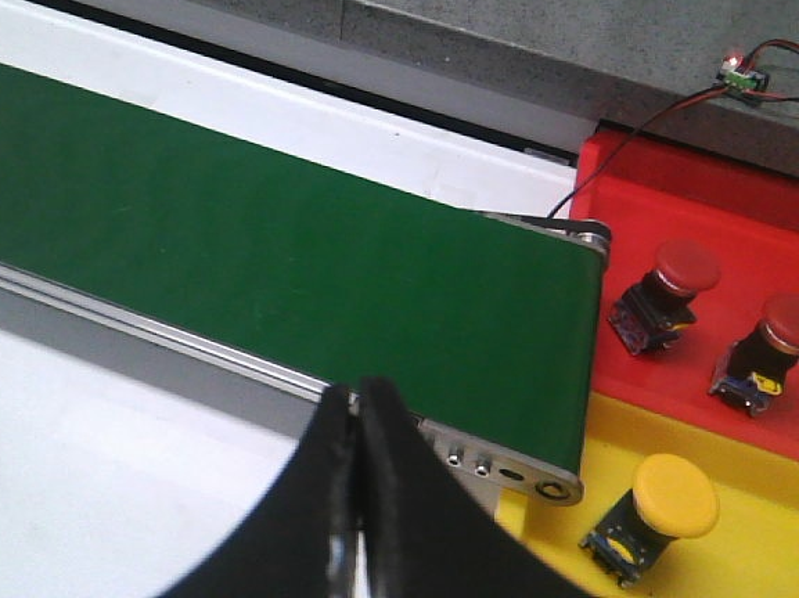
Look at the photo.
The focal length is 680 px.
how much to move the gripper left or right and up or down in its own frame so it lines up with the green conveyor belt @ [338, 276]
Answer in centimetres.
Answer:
1.2 cm to the left, 7.7 cm down
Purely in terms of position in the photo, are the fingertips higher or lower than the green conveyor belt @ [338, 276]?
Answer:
lower
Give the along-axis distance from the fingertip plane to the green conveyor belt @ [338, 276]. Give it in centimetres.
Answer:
25.4 cm
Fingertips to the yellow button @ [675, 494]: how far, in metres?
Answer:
0.251 m
